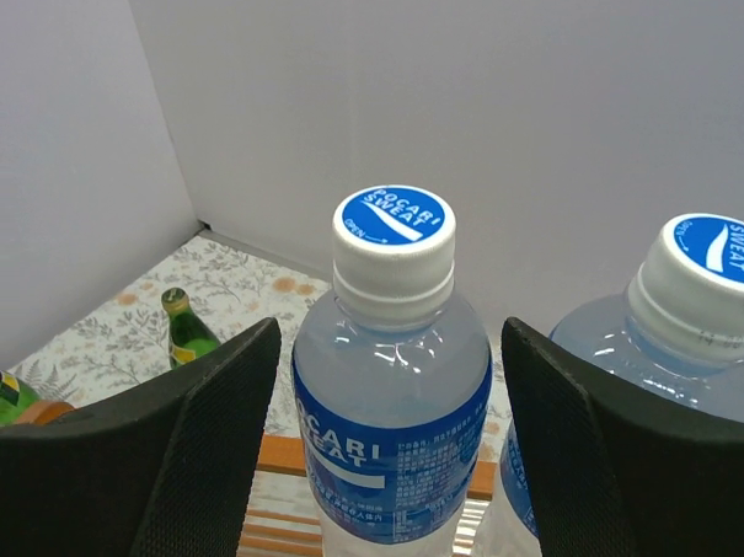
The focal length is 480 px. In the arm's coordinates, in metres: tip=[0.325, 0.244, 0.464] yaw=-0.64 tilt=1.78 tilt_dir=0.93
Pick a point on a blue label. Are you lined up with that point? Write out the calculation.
Blue label: pixel (389, 483)
Where the gripper would land, going straight down: (389, 329)
Offset right in the picture: about 0.000 m
Offset up in the picture: about -0.037 m
Picture right, in the arm's axes = (cos(yaw), sin(yaw)) = (cos(-0.64), sin(-0.64)) = (0.802, -0.597)
Picture up, in the arm's axes = (-sin(yaw), cos(yaw)) = (0.597, 0.802)
Move = offset right * picture right + offset up * picture up = 0.000 * (0.802, -0.597) + (-0.037) * (0.597, 0.802) = (-0.022, -0.030) m
New position = tip + move = (0.325, 0.244) + (-0.022, -0.030) = (0.303, 0.214) m
Length of the move = sqrt((-0.022)^2 + (-0.030)^2) = 0.037 m
Lined up (within 0.02 m)? 0.037 >= 0.02, so no
